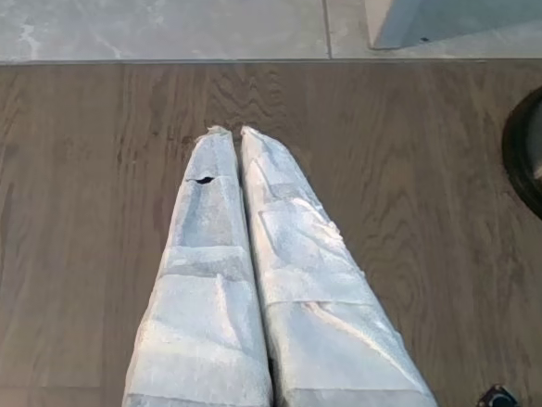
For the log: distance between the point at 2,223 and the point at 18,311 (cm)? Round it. 12 centimetres.
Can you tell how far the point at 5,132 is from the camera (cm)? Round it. 77 centimetres.
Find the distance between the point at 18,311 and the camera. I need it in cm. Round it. 69 centimetres.
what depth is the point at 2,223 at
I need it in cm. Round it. 72 centimetres.
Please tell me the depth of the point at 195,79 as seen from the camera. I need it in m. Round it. 0.83 metres.
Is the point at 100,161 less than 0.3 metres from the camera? No.
